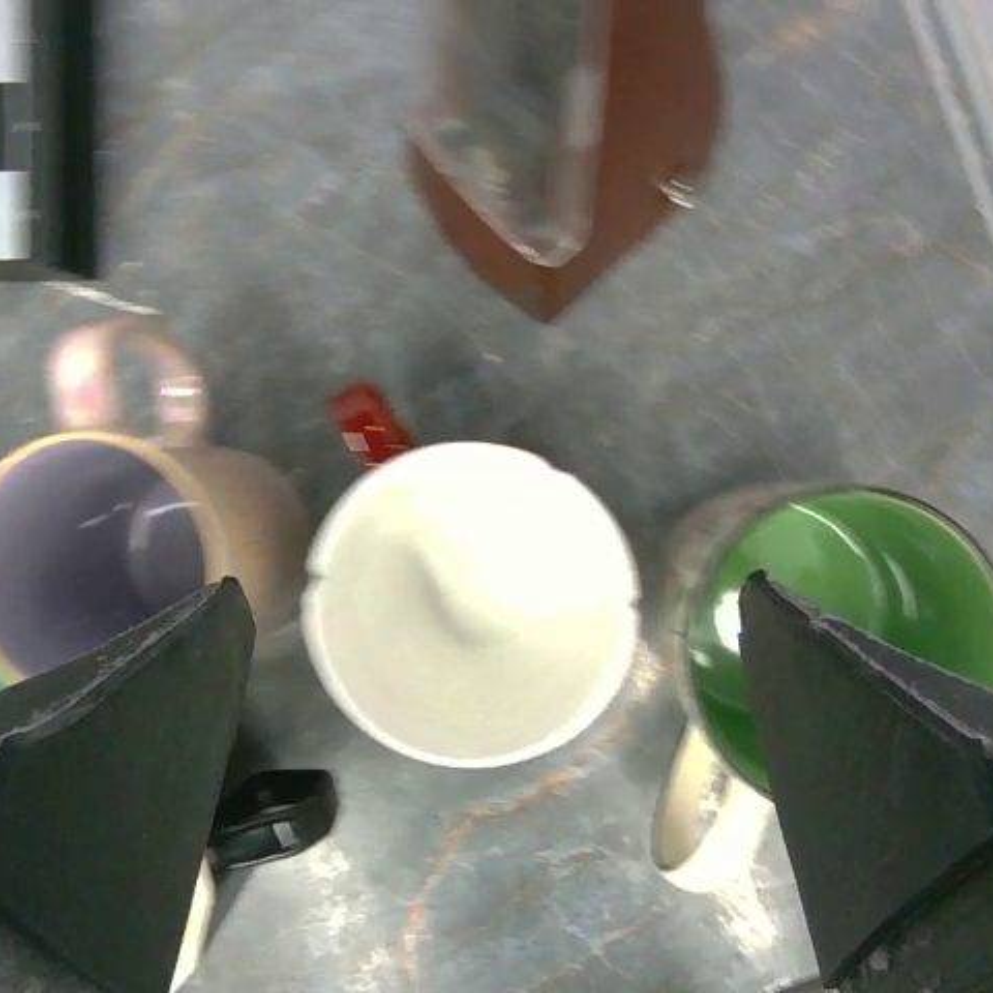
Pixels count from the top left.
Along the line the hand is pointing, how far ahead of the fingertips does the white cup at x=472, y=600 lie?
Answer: 112 mm
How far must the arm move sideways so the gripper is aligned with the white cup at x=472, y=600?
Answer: left: 10 mm
